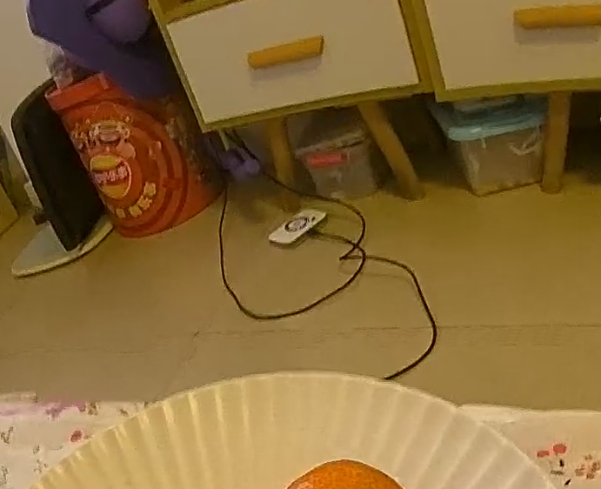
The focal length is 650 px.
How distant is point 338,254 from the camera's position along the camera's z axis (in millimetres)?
971

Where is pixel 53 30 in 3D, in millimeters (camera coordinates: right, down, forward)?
(-419, -383, 1014)

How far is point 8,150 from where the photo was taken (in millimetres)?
1626

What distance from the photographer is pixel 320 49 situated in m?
0.906

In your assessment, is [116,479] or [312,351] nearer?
[116,479]

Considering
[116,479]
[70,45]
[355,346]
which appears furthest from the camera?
[70,45]

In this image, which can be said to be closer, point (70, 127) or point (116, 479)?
point (116, 479)

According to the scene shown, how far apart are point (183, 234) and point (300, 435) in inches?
41.04

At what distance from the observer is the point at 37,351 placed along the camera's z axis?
1.059 meters

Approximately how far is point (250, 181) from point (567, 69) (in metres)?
0.676

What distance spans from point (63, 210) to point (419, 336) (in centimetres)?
80.5

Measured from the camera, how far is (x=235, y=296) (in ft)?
3.181

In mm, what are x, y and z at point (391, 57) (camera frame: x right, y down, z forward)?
(123, -267, 885)

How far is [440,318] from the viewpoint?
780 mm

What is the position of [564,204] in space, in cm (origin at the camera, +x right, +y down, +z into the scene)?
(38.8, -7.1, 91.2)

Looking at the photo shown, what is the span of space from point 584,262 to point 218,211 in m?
0.698

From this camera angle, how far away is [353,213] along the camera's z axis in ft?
3.494

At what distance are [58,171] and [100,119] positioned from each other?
0.153m

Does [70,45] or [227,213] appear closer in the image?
[70,45]

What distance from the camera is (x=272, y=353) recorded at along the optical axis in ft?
2.714

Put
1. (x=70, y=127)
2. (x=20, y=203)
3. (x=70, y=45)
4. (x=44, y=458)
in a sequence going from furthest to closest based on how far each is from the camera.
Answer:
1. (x=20, y=203)
2. (x=70, y=127)
3. (x=70, y=45)
4. (x=44, y=458)

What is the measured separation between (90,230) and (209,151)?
301 millimetres

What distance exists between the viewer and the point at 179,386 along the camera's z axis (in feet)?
2.744
